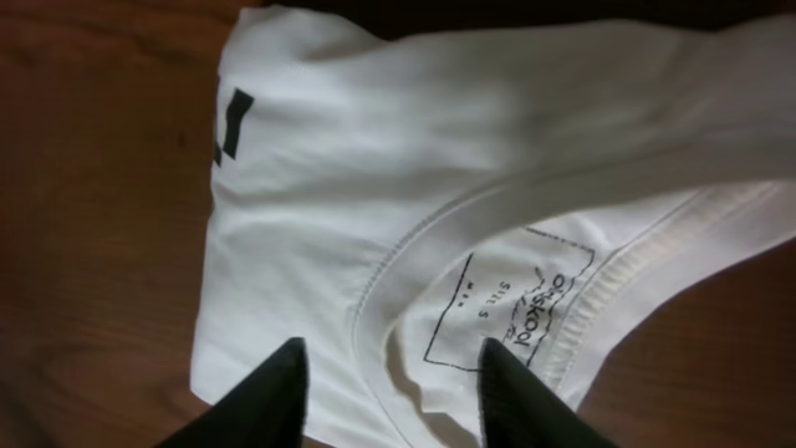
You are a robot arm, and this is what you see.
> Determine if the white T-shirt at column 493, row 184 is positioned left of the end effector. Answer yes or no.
No.
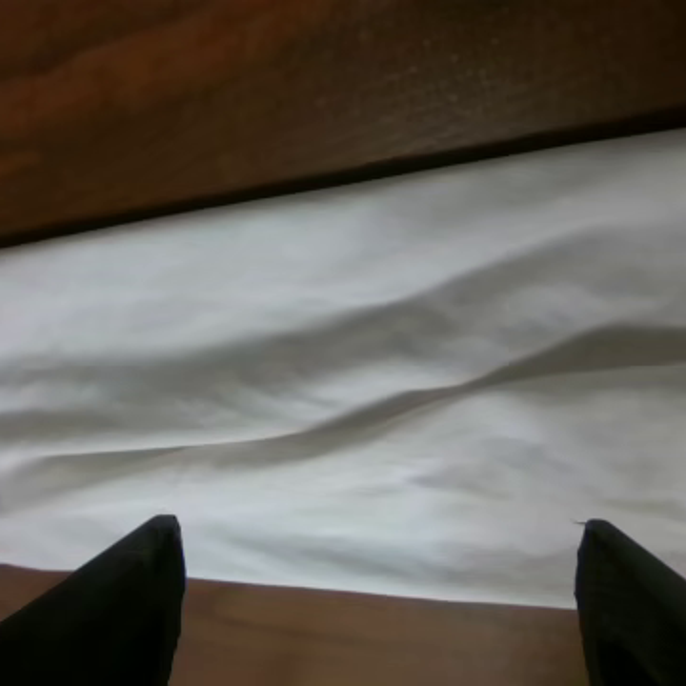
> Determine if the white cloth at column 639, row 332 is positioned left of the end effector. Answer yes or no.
No.
